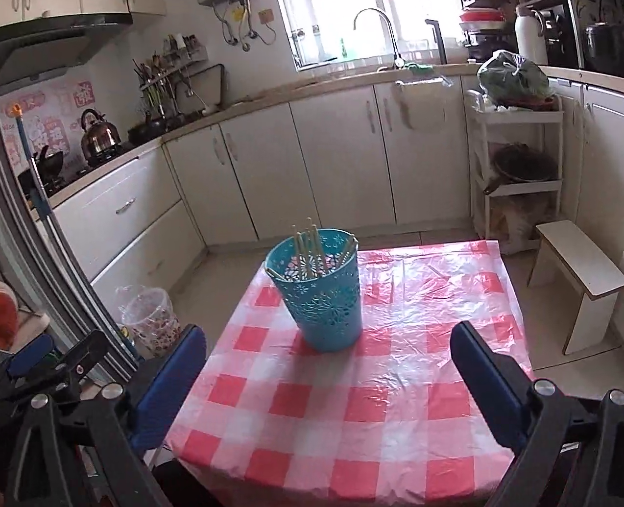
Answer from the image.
- the turquoise flower-cutout cup at [318, 289] depth from viewpoint: 0.381 meters.
- more distant of the spot at pixel [336, 132] / the spot at pixel [111, 74]: The spot at pixel [111, 74].
- less depth (the spot at pixel [256, 17] vs the spot at pixel [510, 435]): The spot at pixel [510, 435].
- depth order the spot at pixel [475, 134] vs the spot at pixel [252, 124] - farther: The spot at pixel [252, 124].
- the spot at pixel [320, 262] z-depth: 0.477 meters.
